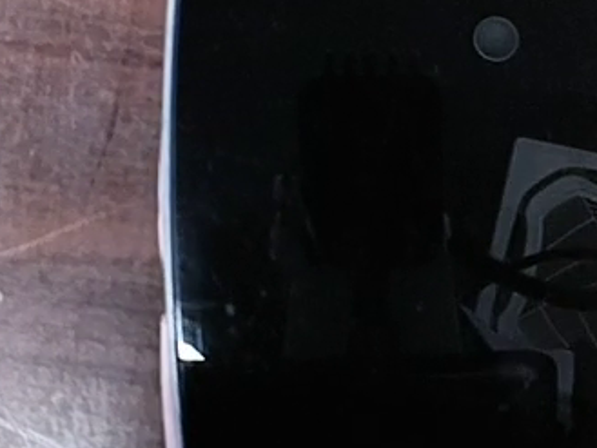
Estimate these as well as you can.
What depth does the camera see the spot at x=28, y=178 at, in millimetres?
Its depth is about 99 millimetres.

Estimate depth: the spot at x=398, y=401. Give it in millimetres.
Roughly 76 millimetres.

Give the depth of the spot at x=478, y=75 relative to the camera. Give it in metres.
Around 0.070 metres.

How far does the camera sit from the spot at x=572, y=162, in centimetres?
Depth: 7.1 centimetres.

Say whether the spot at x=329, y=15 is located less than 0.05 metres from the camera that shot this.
no

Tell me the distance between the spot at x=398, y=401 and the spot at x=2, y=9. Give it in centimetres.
Estimated: 9.3 centimetres.

